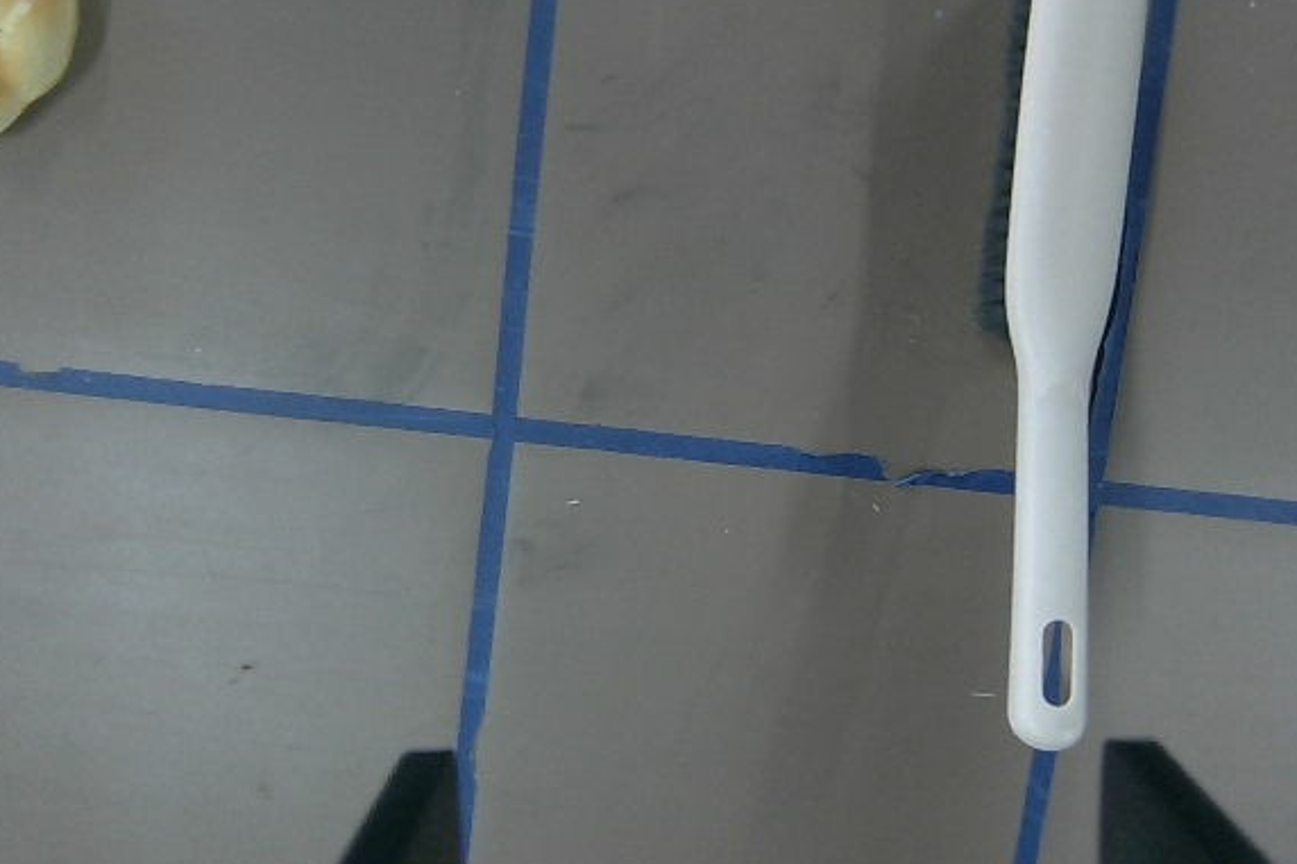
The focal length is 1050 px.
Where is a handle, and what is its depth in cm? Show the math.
Location: (1050, 456)
Edge pixels: (1045, 749), (1052, 384)
Apparent size = √((1052 - 1045)² + (749 - 384)²) = 365 px
Real size ≈ 12.2 cm
Distance = focal length × real size / apparent size = 1050 × 12.2 / 365 = 35.1 cm
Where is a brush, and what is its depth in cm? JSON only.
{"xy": [1062, 200], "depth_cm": 35.9}
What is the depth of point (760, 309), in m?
0.41
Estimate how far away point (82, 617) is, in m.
0.42
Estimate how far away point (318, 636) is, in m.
0.43
